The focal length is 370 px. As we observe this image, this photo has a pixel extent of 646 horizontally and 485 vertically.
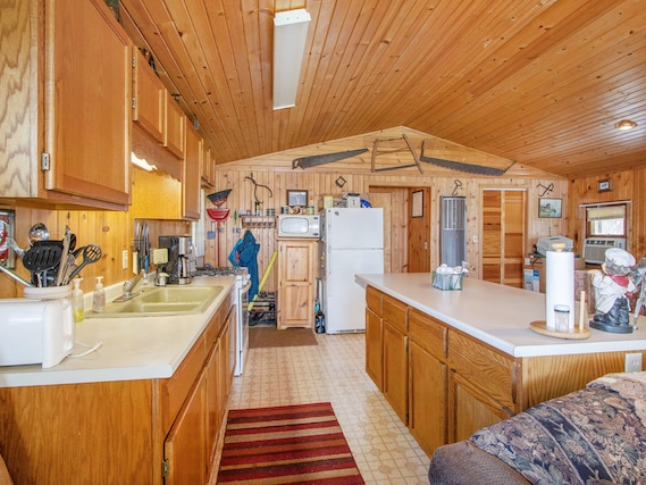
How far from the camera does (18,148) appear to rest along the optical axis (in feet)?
3.15

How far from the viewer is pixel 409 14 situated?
2.26 m

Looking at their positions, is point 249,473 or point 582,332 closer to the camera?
point 582,332

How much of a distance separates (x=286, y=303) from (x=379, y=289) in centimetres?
242

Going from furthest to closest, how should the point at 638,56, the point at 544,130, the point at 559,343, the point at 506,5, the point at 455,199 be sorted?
the point at 455,199
the point at 544,130
the point at 638,56
the point at 506,5
the point at 559,343

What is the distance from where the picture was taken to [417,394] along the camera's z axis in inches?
81.0

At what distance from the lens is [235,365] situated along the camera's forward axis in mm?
3155

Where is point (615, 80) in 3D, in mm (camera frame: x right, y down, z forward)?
(2451, -1359, 3104)

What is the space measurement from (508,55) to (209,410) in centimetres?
324

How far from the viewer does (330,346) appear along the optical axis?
410 cm

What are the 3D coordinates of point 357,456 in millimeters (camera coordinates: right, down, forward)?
(192, 1206, 2094)

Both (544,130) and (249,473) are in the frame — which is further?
(544,130)

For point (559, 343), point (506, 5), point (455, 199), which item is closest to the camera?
point (559, 343)

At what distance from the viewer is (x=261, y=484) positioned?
1.88m

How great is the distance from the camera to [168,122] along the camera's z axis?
198cm

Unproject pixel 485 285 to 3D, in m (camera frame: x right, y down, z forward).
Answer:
(1.13, 0.30, 2.57)

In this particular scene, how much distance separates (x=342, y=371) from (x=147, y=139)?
252 cm

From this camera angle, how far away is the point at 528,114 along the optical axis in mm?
4031

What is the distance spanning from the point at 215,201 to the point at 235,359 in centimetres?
242

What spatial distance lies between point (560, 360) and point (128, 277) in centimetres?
237

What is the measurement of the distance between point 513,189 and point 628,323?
16.4 feet

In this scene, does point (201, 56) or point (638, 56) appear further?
point (638, 56)

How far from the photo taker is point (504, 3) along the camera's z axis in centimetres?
226
